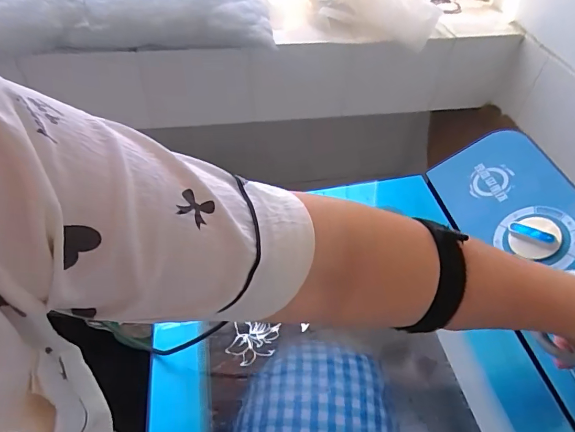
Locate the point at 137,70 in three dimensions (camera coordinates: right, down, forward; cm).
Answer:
(-26.4, -25.5, 71.7)

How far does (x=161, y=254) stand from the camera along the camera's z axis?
0.200 m

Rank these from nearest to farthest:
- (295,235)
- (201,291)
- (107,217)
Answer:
(107,217) < (201,291) < (295,235)

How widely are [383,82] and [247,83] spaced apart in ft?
0.892

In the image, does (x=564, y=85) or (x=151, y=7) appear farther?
(x=564, y=85)

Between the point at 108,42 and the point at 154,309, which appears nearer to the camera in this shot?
the point at 154,309

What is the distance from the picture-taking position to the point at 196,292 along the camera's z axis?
21.6 centimetres

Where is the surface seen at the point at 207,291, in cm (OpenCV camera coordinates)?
(-4.2, 3.9, 21.7)

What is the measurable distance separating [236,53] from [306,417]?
565mm

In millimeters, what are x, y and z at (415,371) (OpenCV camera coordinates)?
(177, 216, 596)

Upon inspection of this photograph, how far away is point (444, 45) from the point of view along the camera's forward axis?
791 millimetres

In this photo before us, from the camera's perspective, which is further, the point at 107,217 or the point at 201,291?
the point at 201,291

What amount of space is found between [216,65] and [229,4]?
10.5 cm

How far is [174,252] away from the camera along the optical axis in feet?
0.667

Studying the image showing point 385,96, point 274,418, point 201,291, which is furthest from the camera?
point 385,96

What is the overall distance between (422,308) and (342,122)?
70.9 centimetres

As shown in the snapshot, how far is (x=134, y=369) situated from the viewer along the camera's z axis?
3.146 feet

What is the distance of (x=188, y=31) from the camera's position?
25.66 inches

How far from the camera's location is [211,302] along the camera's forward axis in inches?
8.76

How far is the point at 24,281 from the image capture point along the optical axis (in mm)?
171

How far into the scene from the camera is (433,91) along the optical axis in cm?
88.0

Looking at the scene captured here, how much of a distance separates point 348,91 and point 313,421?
60.5 centimetres

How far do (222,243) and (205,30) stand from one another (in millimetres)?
550
